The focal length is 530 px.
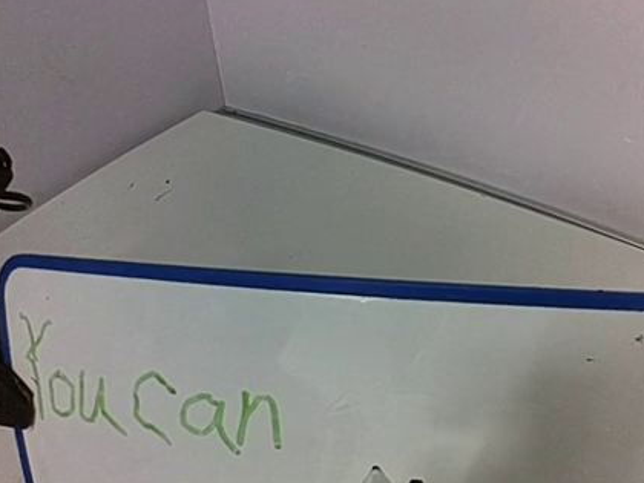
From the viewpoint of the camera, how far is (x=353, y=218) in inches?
21.13

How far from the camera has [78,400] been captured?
0.206 meters

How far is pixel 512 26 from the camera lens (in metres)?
0.458

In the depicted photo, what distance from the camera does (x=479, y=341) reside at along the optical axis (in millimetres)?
157

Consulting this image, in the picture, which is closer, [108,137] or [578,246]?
[578,246]

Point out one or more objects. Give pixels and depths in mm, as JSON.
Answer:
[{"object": "whiteboard", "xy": [554, 393], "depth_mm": 151}]

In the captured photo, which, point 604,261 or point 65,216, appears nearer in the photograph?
point 604,261

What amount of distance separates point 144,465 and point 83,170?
58.3cm

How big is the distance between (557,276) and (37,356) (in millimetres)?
404

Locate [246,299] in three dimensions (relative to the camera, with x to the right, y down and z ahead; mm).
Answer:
(-26, 20, 179)

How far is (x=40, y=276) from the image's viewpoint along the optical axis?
208mm

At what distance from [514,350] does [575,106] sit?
39.3cm

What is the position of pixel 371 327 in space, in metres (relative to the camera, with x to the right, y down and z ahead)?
(0.016, 0.027, 0.167)

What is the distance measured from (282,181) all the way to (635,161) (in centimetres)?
38.4

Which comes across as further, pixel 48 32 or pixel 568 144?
pixel 48 32

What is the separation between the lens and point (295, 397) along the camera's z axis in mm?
176

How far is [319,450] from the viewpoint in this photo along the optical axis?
0.174 m

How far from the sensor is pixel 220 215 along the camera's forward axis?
0.569 m
